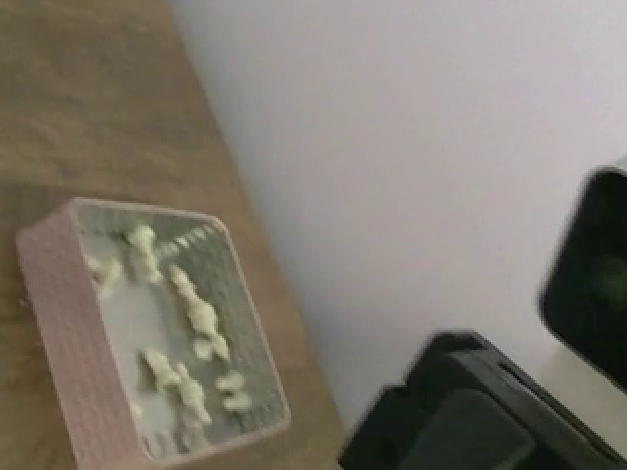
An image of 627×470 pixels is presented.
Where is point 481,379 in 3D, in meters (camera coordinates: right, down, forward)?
(0.036, 0.031, 0.172)

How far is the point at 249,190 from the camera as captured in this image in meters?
0.869

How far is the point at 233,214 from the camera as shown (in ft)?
2.509

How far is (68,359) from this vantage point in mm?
479

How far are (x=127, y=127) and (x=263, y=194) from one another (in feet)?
0.723

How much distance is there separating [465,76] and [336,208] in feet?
0.604

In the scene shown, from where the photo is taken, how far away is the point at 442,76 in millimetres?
779

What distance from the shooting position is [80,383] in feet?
1.553

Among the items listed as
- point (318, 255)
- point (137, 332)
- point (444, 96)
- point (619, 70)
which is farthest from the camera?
point (318, 255)

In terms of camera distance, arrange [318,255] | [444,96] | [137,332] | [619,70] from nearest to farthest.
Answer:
[137,332] → [619,70] → [444,96] → [318,255]

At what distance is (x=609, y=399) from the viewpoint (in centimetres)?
16.7

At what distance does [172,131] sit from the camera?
28.84 inches

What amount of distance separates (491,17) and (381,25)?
0.110 metres

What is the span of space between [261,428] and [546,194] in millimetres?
346

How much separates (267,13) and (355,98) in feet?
0.452

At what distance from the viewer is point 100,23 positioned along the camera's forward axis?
70.8 cm

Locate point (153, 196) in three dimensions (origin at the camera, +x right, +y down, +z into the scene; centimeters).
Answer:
(-13.2, -3.2, 66.2)

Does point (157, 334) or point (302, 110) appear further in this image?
point (302, 110)

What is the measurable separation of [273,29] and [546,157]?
1.034 ft

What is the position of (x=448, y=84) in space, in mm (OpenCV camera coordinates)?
(131, -146, 777)

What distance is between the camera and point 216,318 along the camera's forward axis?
2.059 feet

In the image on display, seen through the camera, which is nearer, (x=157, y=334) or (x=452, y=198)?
(x=157, y=334)
